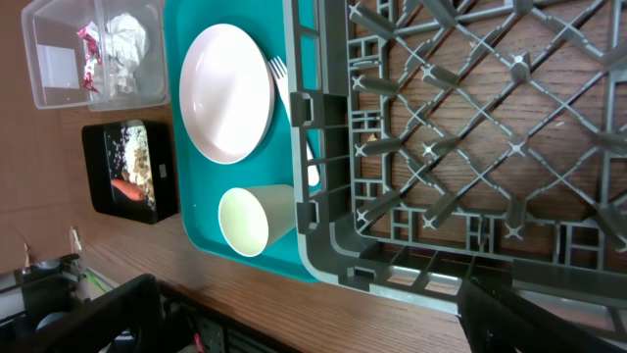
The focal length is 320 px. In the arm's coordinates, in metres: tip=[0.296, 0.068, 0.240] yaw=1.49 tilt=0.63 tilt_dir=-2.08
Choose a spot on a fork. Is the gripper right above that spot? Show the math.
Fork: at (277, 67)
Going straight down, the gripper lands at: (455, 174)
Offset right in the image ≈ -0.210 m
Offset up in the image ≈ 0.112 m
Image right, in the arm's axes = (cos(yaw), sin(yaw)) = (cos(1.49), sin(1.49)) = (0.081, 0.997)
Image up, in the arm's axes = (-sin(yaw), cos(yaw)) = (-0.997, 0.081)
Move = offset right * image right + offset up * image up = -0.210 * (0.081, 0.997) + 0.112 * (-0.997, 0.081) = (-0.129, -0.200) m
Goal = tip + move = (0.296, 0.068) + (-0.129, -0.200) = (0.167, -0.132) m
Length of the move = sqrt((-0.129)^2 + (-0.200)^2) = 0.238 m
Lined up (within 0.02 m)? 0.238 >= 0.02, so no
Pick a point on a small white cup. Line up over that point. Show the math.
Small white cup: at (256, 209)
Going straight down, the gripper lands at: (455, 174)
Offset right in the image ≈ -0.179 m
Offset up in the image ≈ -0.044 m
Image right, in the arm's axes = (cos(yaw), sin(yaw)) = (cos(1.49), sin(1.49)) = (0.081, 0.997)
Image up, in the arm's axes = (-sin(yaw), cos(yaw)) = (-0.997, 0.081)
Move = offset right * image right + offset up * image up = -0.179 * (0.081, 0.997) + (-0.044) * (-0.997, 0.081) = (0.029, -0.182) m
Goal = tip + move = (0.296, 0.068) + (0.029, -0.182) = (0.325, -0.114) m
Length of the move = sqrt(0.029^2 + (-0.182)^2) = 0.184 m
Lined up already (within 0.02 m)? 0.184 >= 0.02, so no
